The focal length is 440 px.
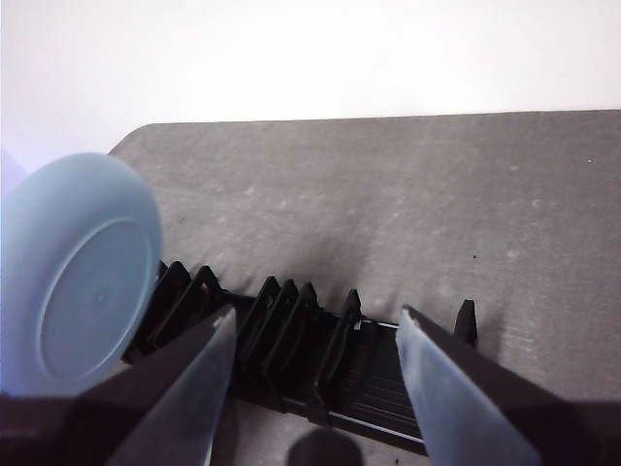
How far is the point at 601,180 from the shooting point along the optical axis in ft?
1.730

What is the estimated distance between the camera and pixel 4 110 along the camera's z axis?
1171mm

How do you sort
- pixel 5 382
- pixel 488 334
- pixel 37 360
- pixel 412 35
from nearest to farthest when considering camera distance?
pixel 5 382, pixel 37 360, pixel 488 334, pixel 412 35

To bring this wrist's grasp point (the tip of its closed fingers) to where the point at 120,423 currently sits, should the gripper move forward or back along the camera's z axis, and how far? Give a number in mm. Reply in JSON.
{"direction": "back", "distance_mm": 57}

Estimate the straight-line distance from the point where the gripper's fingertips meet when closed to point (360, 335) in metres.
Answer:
0.354

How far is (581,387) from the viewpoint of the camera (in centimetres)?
38.0

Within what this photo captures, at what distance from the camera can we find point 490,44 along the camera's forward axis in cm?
61.3

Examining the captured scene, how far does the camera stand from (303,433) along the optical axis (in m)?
0.423

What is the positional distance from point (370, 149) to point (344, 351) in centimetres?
36.9

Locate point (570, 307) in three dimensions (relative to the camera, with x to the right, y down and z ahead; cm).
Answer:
(24.7, 7.4, 43.2)

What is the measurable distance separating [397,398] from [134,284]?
0.265 metres

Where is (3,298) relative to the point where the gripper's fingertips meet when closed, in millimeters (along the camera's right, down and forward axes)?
(-198, 12, 151)

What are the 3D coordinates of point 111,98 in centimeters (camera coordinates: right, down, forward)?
(-46.4, -29.9, 98.6)

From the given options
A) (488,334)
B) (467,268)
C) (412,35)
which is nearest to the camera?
(488,334)

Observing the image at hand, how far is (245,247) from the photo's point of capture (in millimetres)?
628

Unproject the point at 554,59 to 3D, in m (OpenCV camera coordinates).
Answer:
(0.320, -0.233, 0.596)

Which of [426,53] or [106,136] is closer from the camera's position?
[426,53]

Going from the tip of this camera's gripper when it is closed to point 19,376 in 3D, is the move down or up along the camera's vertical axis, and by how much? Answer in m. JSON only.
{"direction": "down", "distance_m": 0.066}

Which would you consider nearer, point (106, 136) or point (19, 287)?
point (19, 287)

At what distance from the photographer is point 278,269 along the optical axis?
0.580 m

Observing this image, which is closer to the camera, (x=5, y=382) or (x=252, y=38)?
(x=5, y=382)

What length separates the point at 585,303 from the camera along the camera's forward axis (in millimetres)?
430

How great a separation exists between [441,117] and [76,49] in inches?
29.91

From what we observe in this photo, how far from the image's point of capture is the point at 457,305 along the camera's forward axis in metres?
0.469

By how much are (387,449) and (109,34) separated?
0.877 m

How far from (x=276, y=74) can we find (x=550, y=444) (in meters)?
0.793

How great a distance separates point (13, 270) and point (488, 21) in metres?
0.611
